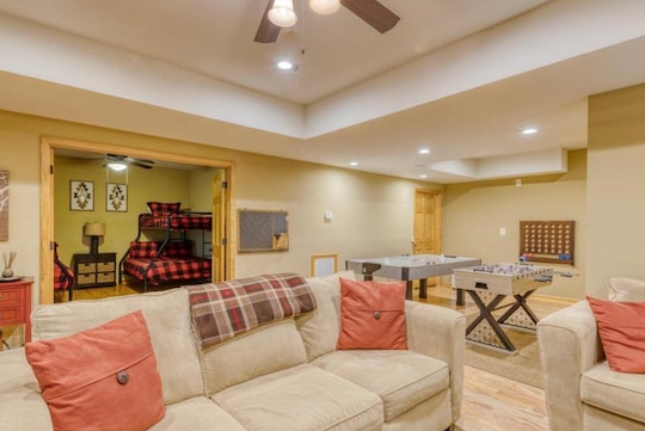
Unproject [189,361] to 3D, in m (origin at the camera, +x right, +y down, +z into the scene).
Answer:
(-0.64, 0.70, 1.61)

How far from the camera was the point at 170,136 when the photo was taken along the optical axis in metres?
3.90

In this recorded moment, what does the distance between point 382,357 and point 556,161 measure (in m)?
5.13

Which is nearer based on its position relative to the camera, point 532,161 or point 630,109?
point 630,109

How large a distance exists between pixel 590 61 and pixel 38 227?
455 centimetres

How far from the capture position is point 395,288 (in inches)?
91.1

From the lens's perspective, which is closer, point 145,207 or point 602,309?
point 602,309

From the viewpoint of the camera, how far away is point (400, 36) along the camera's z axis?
8.48 feet

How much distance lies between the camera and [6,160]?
3055mm

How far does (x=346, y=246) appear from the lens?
6.04m

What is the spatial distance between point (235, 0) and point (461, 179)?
19.7 feet

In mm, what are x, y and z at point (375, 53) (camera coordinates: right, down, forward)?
(416, -1280, 2826)

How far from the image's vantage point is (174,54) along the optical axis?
2.82 metres

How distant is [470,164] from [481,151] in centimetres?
143

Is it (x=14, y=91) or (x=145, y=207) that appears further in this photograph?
(x=145, y=207)

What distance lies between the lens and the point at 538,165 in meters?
5.77

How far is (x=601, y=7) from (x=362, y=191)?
4503 mm

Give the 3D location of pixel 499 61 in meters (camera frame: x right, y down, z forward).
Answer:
(1.20, -1.04, 2.44)

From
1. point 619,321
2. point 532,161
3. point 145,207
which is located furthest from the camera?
point 145,207

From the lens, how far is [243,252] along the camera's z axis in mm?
4655

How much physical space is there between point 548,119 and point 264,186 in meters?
3.49

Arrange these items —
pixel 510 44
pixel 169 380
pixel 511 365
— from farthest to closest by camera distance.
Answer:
pixel 511 365
pixel 510 44
pixel 169 380

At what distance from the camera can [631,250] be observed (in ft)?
8.80
